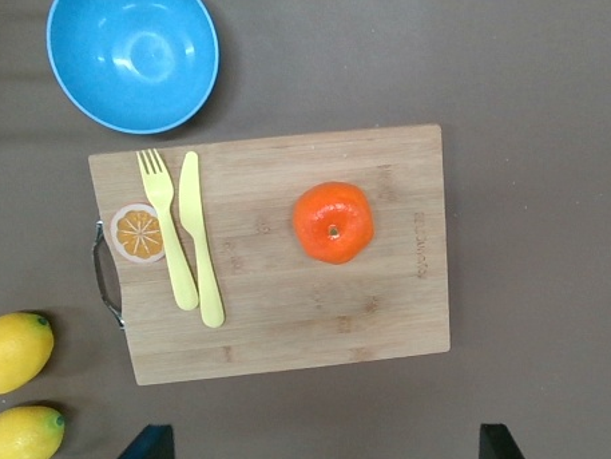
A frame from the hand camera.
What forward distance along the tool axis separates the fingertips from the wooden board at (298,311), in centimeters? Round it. 36 cm.
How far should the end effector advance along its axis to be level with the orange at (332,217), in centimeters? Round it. 29 cm.
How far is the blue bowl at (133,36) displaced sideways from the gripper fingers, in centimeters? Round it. Left 19 cm.
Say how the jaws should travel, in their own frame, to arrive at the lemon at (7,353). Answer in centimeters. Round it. Left 31 cm, down 7 cm, forward 30 cm.
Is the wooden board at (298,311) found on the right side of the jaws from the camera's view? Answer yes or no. No.
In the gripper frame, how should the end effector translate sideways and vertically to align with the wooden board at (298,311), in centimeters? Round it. Left 5 cm, down 4 cm.
